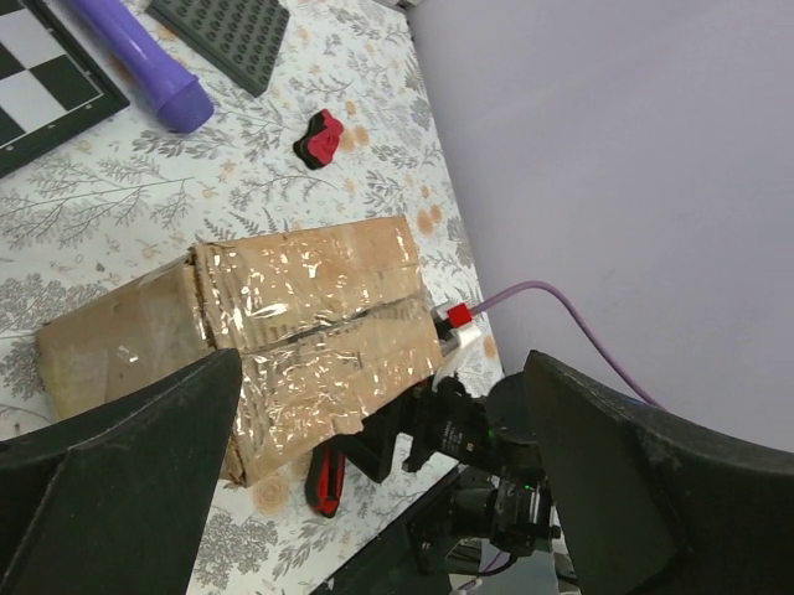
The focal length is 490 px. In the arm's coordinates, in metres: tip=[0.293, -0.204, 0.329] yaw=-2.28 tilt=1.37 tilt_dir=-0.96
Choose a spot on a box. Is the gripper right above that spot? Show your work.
Box: pixel (324, 309)
Spot straight below the gripper: (52, 430)
Error right in the picture ~ 0.050 m
Error up in the picture ~ 0.052 m
Picture right, in the arm's axes = (cos(yaw), sin(yaw)) = (cos(-2.28), sin(-2.28)) = (-0.651, -0.759)
Picture up, in the arm's axes = (-sin(yaw), cos(yaw)) = (0.759, -0.651)
Move = error right * picture right + error up * picture up = 0.050 * (-0.651, -0.759) + 0.052 * (0.759, -0.651) = (0.007, -0.072) m
Target = tip + move = (0.293, -0.204) + (0.007, -0.072) = (0.300, -0.276) m
Length of the move = sqrt(0.007**2 + (-0.072)**2) = 0.072 m
Lined up (within 0.02 m)? 0.072 >= 0.02, so no
